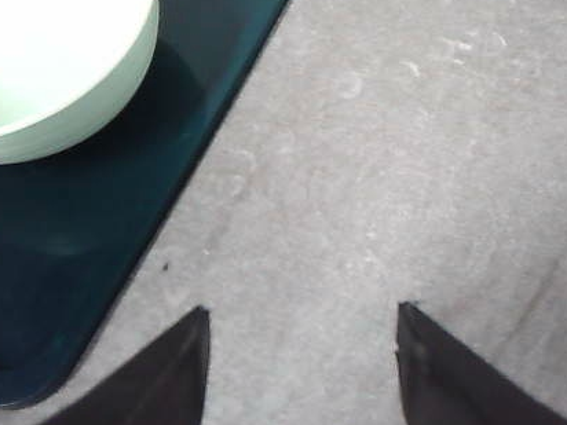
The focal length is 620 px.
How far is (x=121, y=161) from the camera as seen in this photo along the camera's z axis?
0.278 metres

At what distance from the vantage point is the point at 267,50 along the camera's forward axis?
11.78 inches

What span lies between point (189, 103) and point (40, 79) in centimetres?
7.3

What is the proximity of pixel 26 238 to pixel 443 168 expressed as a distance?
0.590ft

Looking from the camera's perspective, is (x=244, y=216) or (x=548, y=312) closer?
(x=548, y=312)

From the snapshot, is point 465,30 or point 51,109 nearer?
point 51,109

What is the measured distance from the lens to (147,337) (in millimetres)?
250

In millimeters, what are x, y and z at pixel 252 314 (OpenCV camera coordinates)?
(-12, 40, 250)

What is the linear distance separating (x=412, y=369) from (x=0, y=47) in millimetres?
269

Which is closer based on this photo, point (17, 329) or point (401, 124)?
point (17, 329)

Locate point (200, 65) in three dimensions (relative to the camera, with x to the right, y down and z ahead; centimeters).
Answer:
(-4.0, -7.0, 29.5)

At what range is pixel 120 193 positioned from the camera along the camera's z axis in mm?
272

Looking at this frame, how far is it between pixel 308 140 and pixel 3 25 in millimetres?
158

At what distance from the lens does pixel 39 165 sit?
11.09 inches

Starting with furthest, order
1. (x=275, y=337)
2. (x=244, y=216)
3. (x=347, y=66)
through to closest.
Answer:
(x=347, y=66) > (x=244, y=216) > (x=275, y=337)

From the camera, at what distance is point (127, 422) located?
83 mm

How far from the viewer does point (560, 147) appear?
0.266 metres

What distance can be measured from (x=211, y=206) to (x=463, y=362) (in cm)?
18.2

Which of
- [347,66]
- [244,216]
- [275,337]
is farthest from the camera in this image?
[347,66]

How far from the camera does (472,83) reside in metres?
0.282

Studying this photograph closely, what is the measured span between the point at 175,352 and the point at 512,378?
0.168 metres

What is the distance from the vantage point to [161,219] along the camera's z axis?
269 mm

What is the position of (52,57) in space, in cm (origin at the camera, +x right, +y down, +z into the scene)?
(-11.1, -7.5, 30.0)
